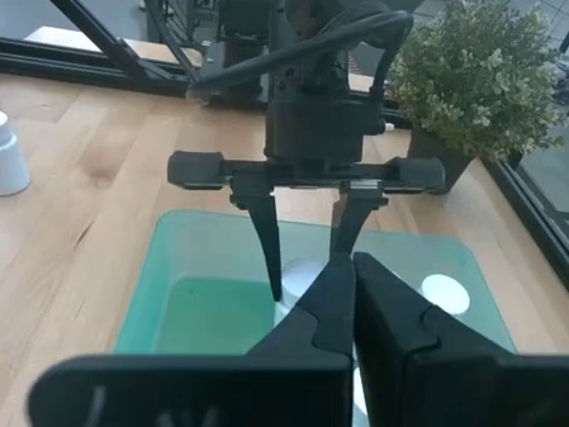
<question>Compute the norm of the vector from point (x=432, y=46) to point (x=440, y=285). Report lengths in centimeters. Tell me briefly.</question>
<answer>Point (x=432, y=46) and point (x=440, y=285) are 24.4cm apart.</answer>
<question>Of point (x=294, y=123) and point (x=127, y=223), which lies nearer to the camera? Tell me briefly.</question>
<answer>Of point (x=294, y=123) and point (x=127, y=223), the lower depth value goes to point (x=294, y=123).</answer>
<question>Identify the one closer to the camera: point (x=432, y=46) or point (x=440, y=285). Tell me briefly.</question>
<answer>Depth-wise, of point (x=432, y=46) and point (x=440, y=285), the nearer is point (x=440, y=285).</answer>
<question>Is point (x=384, y=221) more remote from the camera than point (x=121, y=305)?</question>
<answer>yes</answer>
<question>From point (x=384, y=221), how far is point (x=84, y=318), in centimeters? Tell me briefly.</question>
<answer>From point (x=384, y=221) to point (x=84, y=318) it is 30.4cm.</answer>
<question>quick q: point (x=84, y=318) under 15cm from the cam?</question>
<answer>no</answer>
<question>Measure the straight-line distance from point (x=127, y=223) to point (x=294, y=123). Report lengths in centimeters. Tell me briefly.</question>
<answer>The direct distance between point (x=127, y=223) and point (x=294, y=123) works out to 23.8cm.</answer>
